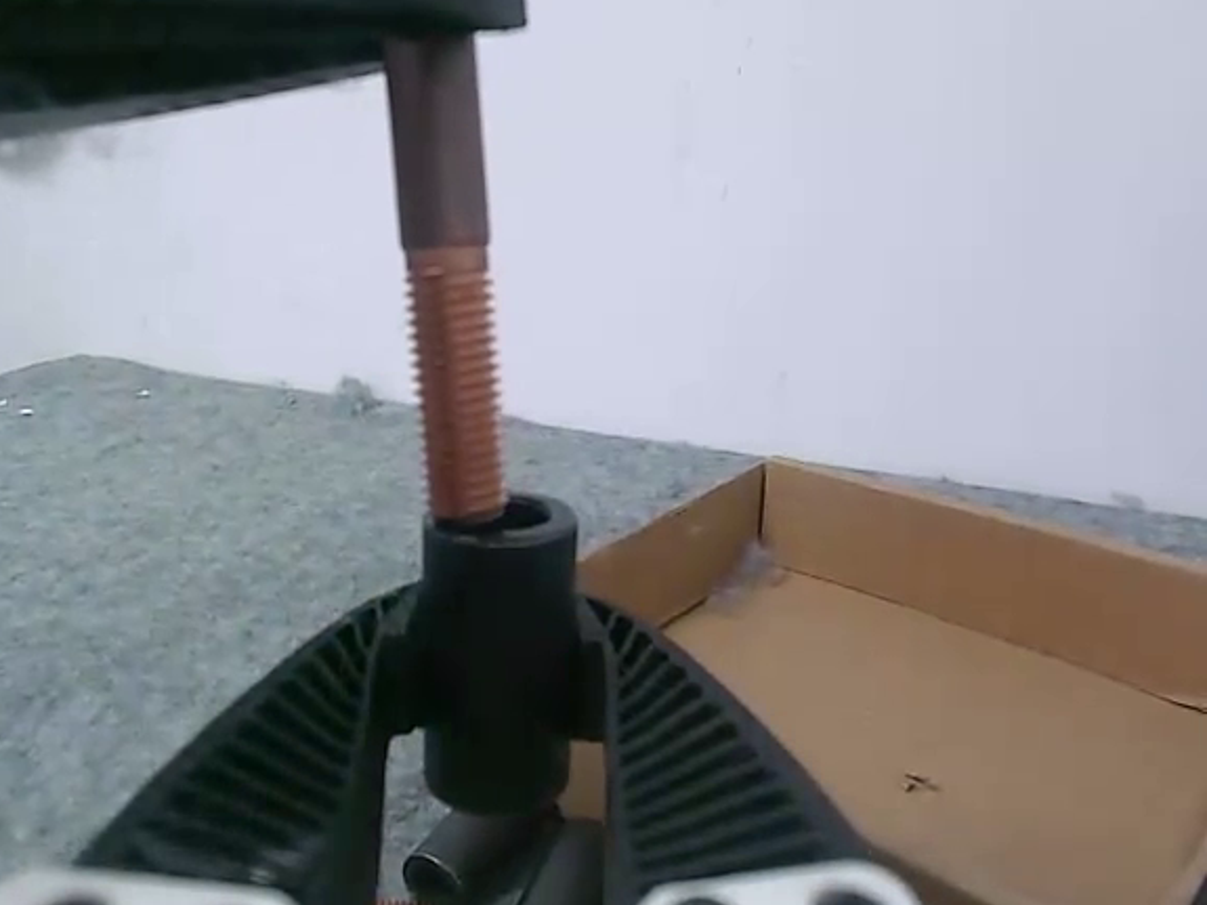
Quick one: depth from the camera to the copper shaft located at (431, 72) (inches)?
~4.1 in
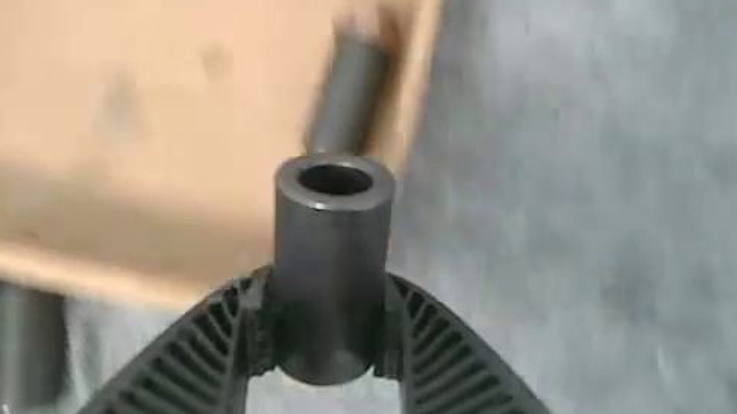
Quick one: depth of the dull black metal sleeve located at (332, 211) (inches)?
~4.0 in
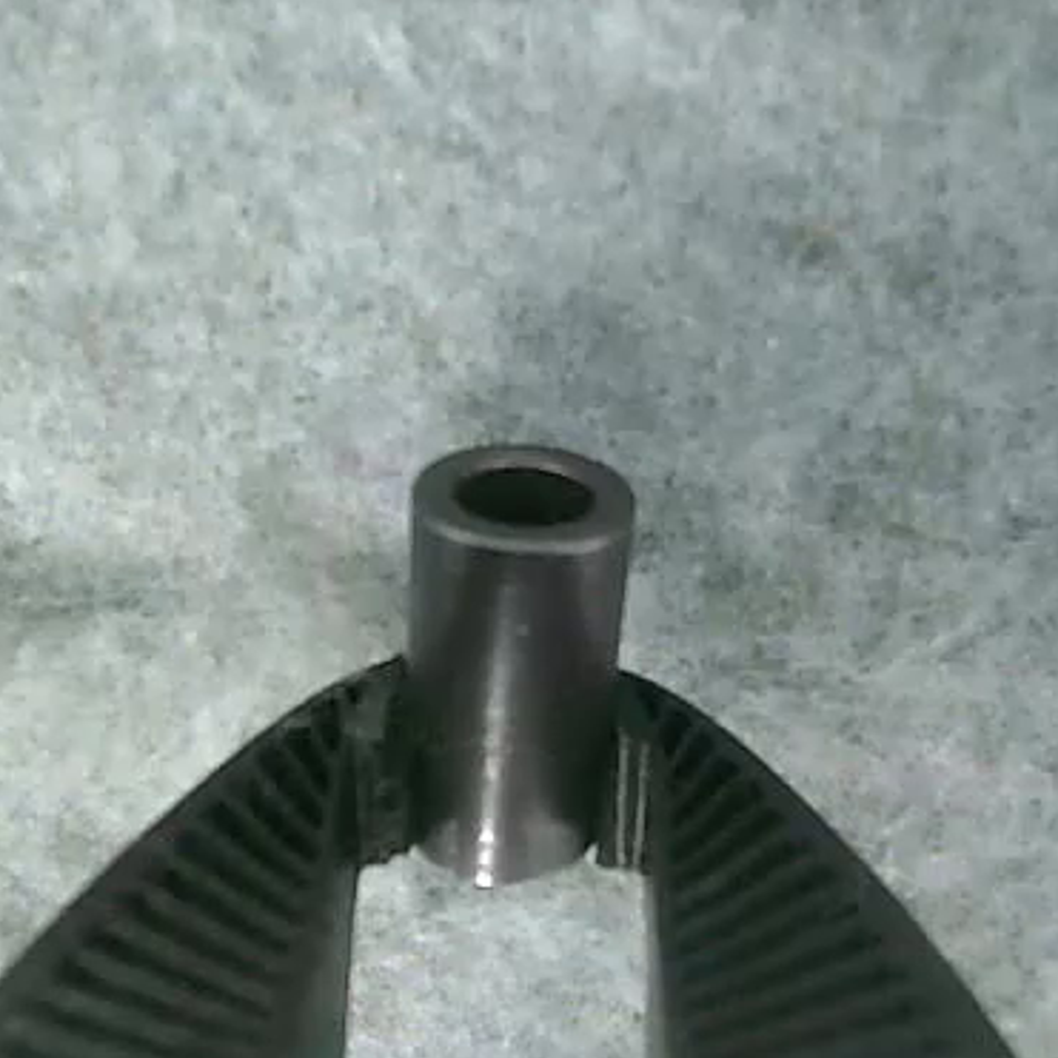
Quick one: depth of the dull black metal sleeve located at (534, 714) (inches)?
~4.3 in
